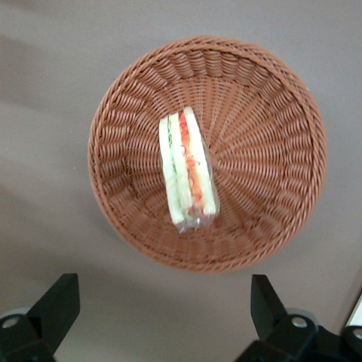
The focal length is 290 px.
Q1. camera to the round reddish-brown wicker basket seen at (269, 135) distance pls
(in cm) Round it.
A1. 38 centimetres from the camera.

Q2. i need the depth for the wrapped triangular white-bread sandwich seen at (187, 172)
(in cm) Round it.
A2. Approximately 32 centimetres.

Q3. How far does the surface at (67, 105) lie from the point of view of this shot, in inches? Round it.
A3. Approximately 16 inches.

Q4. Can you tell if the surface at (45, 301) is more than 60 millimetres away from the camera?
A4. yes

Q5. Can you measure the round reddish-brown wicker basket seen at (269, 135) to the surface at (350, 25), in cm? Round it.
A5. About 17 centimetres.

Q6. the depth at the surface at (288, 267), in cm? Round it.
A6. That's 44 centimetres.

